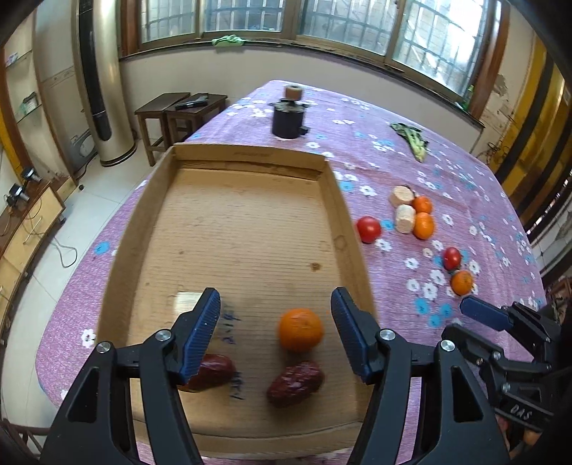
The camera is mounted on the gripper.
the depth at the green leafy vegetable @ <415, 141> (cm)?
41.8 centimeters from the camera.

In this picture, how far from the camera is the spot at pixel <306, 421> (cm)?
That's 12.4 centimeters.

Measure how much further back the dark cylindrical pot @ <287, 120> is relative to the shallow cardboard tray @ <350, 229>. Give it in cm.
The dark cylindrical pot @ <287, 120> is farther by 13.1 centimeters.

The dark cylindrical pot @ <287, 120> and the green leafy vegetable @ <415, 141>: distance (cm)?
About 32.7 centimeters.

